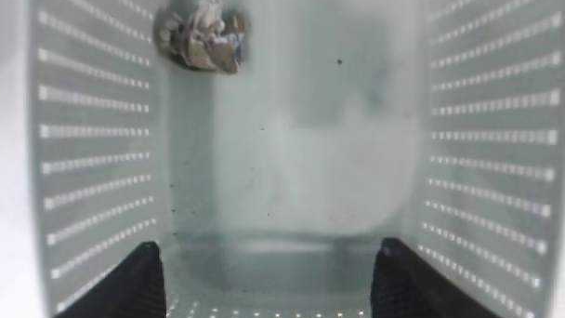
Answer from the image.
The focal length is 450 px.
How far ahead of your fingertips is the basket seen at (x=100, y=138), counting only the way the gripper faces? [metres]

0.068 m

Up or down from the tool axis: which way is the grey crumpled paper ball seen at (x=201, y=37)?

up

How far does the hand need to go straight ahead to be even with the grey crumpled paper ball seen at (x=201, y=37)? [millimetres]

107 mm

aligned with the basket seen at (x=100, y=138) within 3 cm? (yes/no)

no

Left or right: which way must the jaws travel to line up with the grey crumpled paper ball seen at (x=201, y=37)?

left

